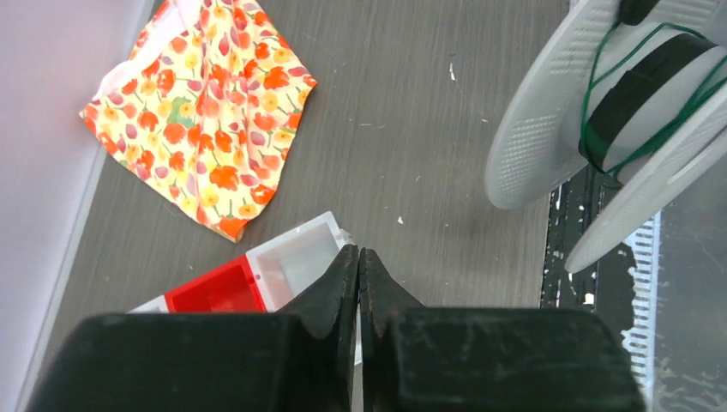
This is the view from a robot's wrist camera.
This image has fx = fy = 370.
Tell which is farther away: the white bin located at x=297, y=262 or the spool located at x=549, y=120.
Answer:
the white bin
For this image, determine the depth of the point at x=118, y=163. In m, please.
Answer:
0.619 m
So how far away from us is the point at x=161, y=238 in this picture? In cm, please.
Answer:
57.7 cm
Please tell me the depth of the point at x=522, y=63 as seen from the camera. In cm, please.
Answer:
53.2 cm
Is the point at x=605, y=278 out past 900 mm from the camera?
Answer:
no
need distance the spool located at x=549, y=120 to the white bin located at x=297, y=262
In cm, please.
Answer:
40.0 cm
